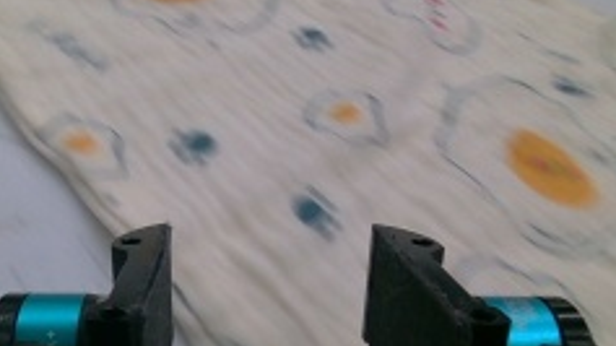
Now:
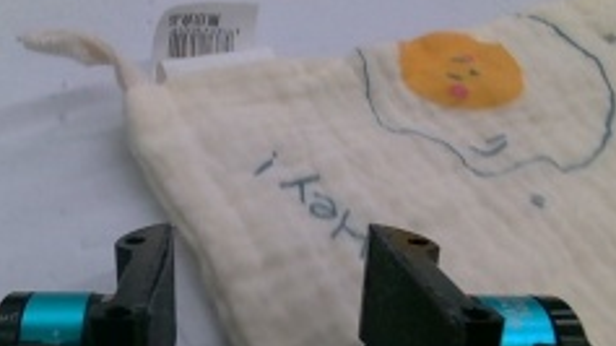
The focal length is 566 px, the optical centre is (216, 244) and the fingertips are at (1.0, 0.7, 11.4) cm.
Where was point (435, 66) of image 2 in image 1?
out of view
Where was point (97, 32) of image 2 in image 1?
out of view
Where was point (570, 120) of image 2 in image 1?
[248, 10]
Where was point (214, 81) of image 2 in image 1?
out of view
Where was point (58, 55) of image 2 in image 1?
out of view
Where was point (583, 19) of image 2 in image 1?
out of view
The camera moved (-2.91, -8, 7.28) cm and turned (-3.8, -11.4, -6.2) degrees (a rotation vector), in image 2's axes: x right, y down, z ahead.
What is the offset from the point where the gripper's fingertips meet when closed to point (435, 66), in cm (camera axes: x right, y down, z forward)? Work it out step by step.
Match in image 1: out of view, so can't triangulate
Depth ~ 16.9 cm
Right of the camera = (x - centre x) * depth / focal length = (435 - 216) * 16.9 / 566 = 6.5 cm
Down from the camera = (y - centre y) * depth / focal length = (66 - 244) * 16.9 / 566 = -5.3 cm
Offset = (right, down, depth) - fingertips = (6.5, -5.3, 16.9) - (1.0, 0.7, 11.4) = (5.5, -6.0, 5.5) cm
If I closed now, would that point be between the fingertips? no
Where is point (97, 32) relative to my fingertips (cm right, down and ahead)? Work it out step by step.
Match in image 1: out of view, so can't triangulate
Depth ~ 16.7 cm
Right of the camera = (x - centre x) * depth / focal length = (97 - 216) * 16.7 / 566 = -3.5 cm
Down from the camera = (y - centre y) * depth / focal length = (32 - 244) * 16.7 / 566 = -6.3 cm
Offset = (right, down, depth) - fingertips = (-3.5, -6.3, 16.7) - (1.0, 0.7, 11.4) = (-4.5, -7.0, 5.3) cm
If I closed now, would that point be between the fingertips? no
